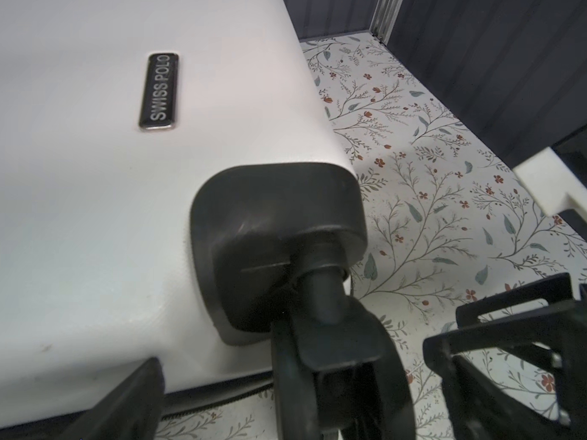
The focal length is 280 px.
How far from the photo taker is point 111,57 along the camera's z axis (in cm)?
14.5

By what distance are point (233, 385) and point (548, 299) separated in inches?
8.31

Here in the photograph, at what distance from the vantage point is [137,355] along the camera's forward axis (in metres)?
0.095

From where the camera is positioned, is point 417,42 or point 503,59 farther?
point 417,42

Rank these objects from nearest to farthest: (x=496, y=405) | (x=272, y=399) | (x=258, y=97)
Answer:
(x=496, y=405)
(x=258, y=97)
(x=272, y=399)

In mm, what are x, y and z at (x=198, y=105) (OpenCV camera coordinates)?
(-43, -49, 131)

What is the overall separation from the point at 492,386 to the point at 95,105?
174mm

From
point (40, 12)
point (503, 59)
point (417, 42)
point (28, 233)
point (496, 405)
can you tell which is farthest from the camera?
point (417, 42)

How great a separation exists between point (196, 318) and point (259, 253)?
30 millimetres

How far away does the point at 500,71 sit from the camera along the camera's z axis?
48.9 centimetres

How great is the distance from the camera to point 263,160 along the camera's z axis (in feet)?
0.380

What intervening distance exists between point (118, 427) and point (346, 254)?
8.6 cm

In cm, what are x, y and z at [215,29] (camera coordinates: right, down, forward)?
(-4.6, -10.6, 16.7)

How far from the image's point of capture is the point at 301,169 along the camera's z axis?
114mm

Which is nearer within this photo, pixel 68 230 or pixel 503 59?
pixel 68 230

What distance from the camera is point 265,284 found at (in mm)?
119

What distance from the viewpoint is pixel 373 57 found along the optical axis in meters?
0.587

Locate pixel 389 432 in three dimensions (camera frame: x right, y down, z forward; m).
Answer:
(0.030, 0.061, 0.090)

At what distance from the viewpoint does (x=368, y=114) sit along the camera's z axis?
491 mm

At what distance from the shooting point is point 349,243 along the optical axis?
115 millimetres

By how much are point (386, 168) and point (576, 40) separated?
1.034ft

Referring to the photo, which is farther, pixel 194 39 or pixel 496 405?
pixel 194 39

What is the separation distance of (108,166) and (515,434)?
0.145m
